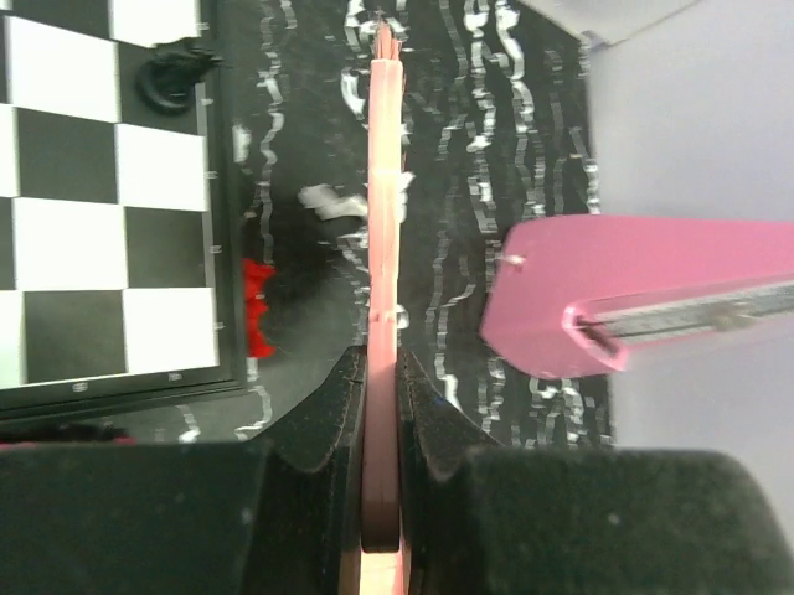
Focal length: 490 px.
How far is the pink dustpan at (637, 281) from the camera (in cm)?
32.9
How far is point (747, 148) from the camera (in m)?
0.40
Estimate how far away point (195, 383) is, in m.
0.22
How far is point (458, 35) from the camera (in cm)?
37.0
